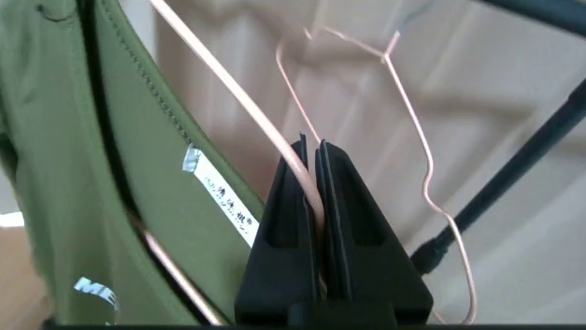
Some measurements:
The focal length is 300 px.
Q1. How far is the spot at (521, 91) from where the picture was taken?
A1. 41.5cm

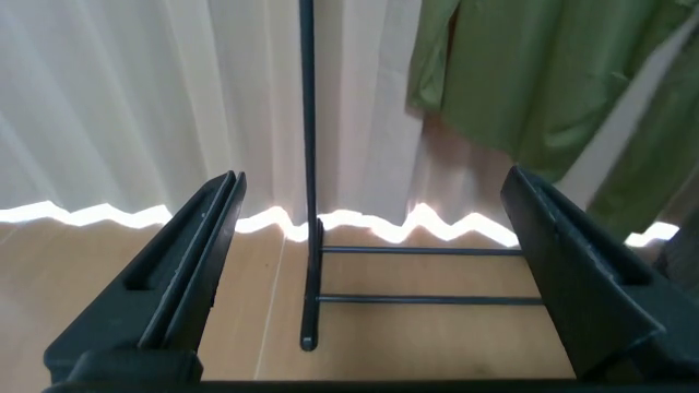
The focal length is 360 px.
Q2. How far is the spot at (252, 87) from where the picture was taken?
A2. 77.3cm

